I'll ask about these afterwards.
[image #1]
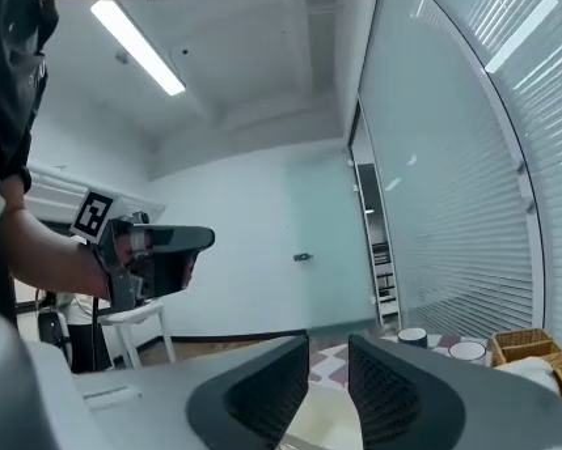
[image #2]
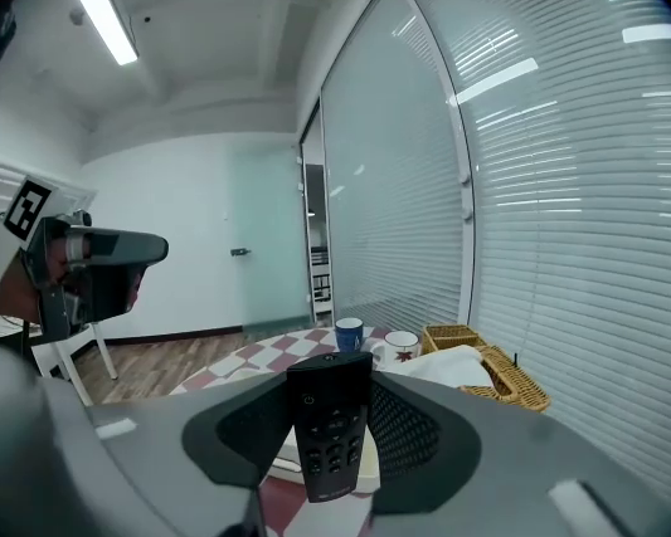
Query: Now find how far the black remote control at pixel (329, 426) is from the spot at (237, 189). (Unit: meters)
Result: 2.52
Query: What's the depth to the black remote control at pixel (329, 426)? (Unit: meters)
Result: 0.08
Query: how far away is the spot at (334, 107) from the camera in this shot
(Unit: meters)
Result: 1.14
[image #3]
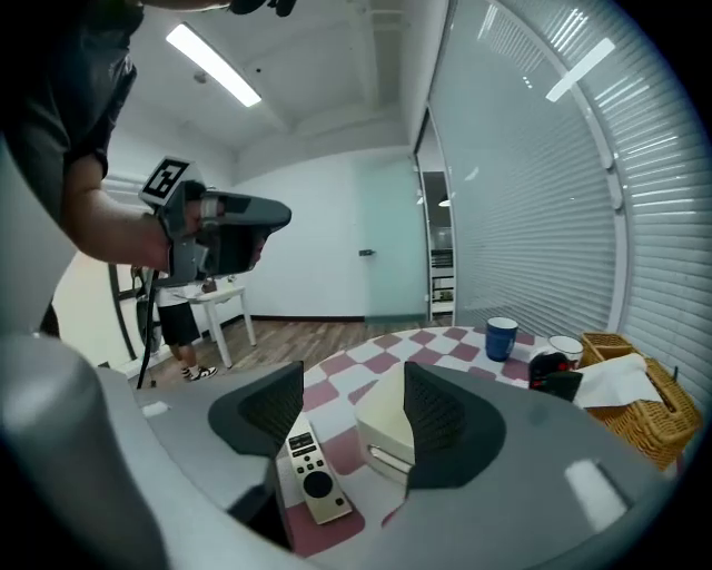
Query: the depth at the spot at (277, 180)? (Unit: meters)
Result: 2.37
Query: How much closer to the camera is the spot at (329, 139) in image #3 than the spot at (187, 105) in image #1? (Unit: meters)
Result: 0.65
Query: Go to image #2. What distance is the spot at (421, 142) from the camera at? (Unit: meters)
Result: 0.56
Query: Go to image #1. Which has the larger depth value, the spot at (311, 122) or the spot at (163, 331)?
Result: spot at (311, 122)
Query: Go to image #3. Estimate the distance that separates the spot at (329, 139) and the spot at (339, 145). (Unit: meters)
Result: 0.22
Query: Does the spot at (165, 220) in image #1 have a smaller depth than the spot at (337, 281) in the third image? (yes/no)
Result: no
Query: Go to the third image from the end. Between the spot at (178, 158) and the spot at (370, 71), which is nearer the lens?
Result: spot at (370, 71)
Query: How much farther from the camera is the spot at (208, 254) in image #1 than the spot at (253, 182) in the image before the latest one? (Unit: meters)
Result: 0.64
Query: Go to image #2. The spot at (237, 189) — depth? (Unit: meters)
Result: 2.05
